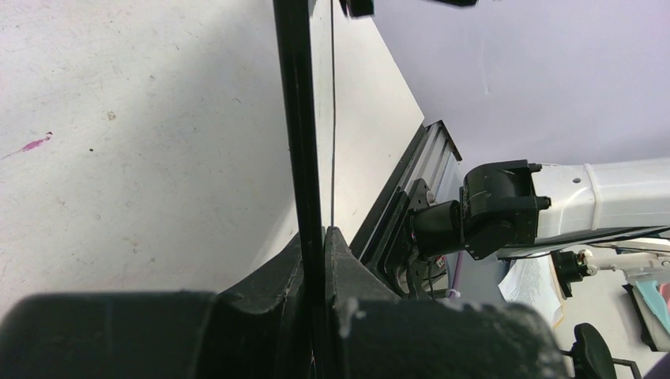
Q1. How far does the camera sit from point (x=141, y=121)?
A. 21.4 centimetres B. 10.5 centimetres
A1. A

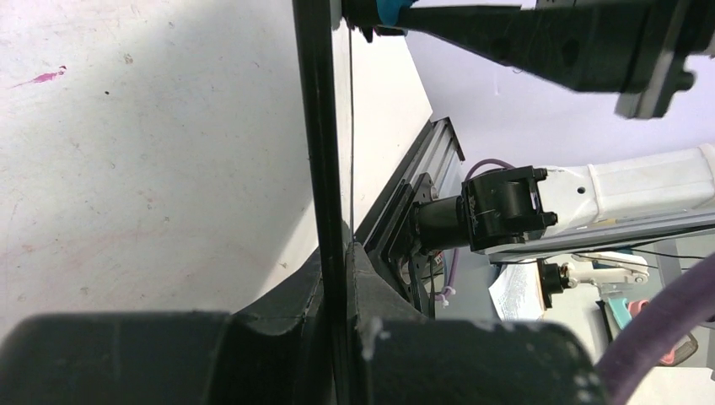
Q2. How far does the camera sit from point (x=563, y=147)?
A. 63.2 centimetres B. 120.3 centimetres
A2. A

